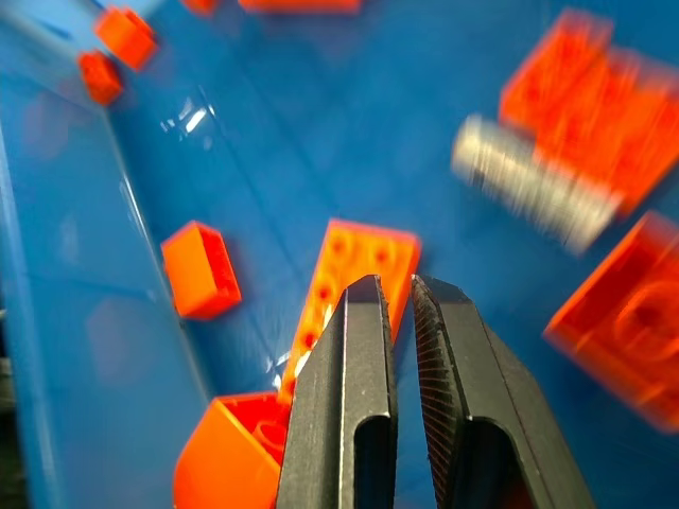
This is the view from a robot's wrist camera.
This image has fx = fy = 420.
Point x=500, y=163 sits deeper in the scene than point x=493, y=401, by 7.3 centimetres.
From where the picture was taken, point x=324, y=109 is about 19.2 centimetres away.
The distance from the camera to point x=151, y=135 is 24.2 centimetres.
